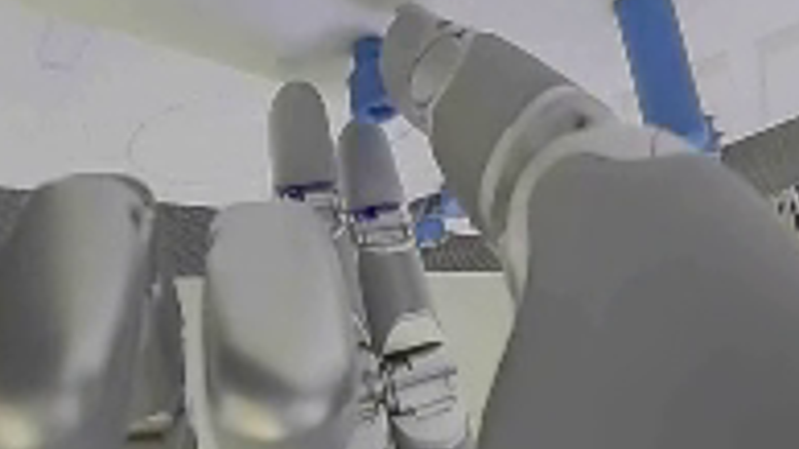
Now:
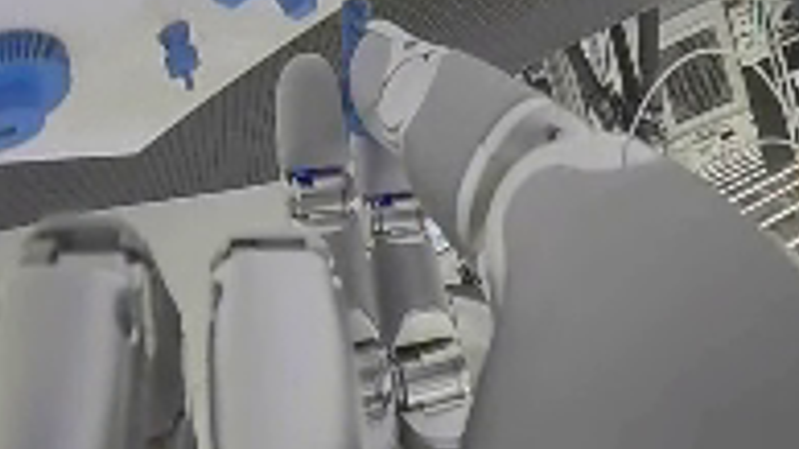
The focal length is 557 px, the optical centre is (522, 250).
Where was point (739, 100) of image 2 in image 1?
out of view
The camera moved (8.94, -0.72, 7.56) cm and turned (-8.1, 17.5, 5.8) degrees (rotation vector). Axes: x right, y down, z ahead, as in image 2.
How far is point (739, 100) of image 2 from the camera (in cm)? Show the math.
Match in image 1: out of view, so can't triangulate
Estimated depth: about 230.1 cm
